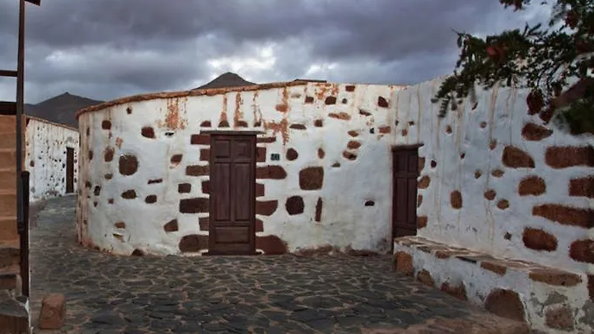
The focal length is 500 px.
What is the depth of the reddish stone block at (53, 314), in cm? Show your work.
Opposite edges: (52, 294), (52, 329)
Physical span ≈ 26.1 cm
Apparent span = 329 - 294 = 35 px
Depth = focal length · physical span / apparent span = 500 · 26.1 / 35 = 372.9 cm
